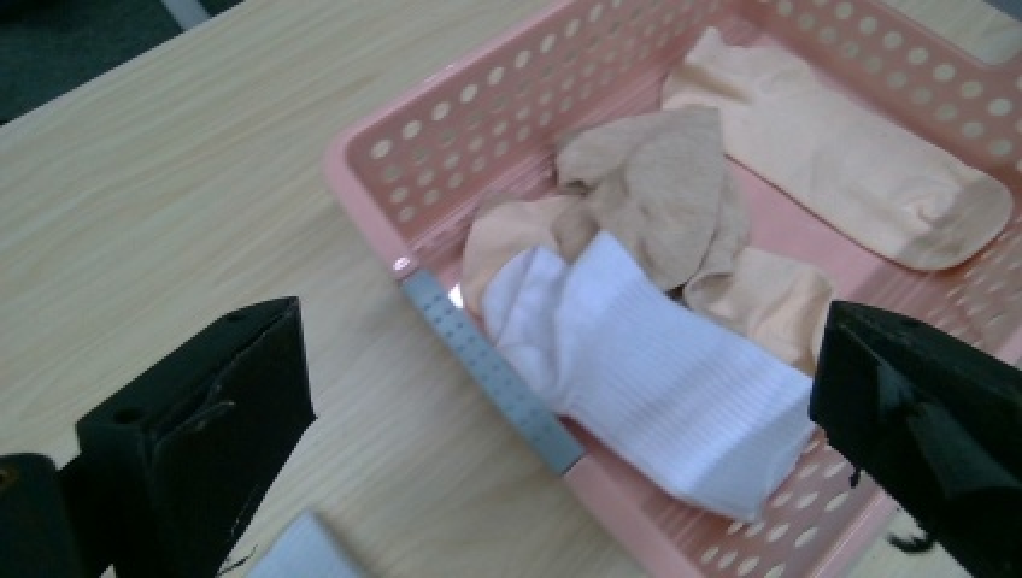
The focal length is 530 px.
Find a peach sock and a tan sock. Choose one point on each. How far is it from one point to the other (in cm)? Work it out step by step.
Peach sock: pixel (830, 169), depth ~ 28.3 cm
Tan sock: pixel (656, 181), depth ~ 25.1 cm
Gap across the image ~ 10.5 cm
Depth gap = 28.3 - 25.1 = 3.2 cm
Straight-line distance = sqrt(gap across the image**2 + depth gap**2) = sqrt(10.5**2 + 3.2**2) = 11.0 cm
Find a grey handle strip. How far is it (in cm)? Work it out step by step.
Pixel: (492, 372)
Edge pixels: (408, 276), (572, 465)
Size in the image = sqrt((572 - 408)**2 + (465 - 276)**2) = 250 px
Real size ~ 7.9 cm
Distance = focal length * real size / size in the image = 530 * 7.9 / 250 = 16.7 cm
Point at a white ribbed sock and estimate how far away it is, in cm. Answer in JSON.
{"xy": [652, 372], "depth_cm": 20.8}
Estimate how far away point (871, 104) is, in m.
0.302
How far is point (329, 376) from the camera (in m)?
0.247
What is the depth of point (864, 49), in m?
0.289
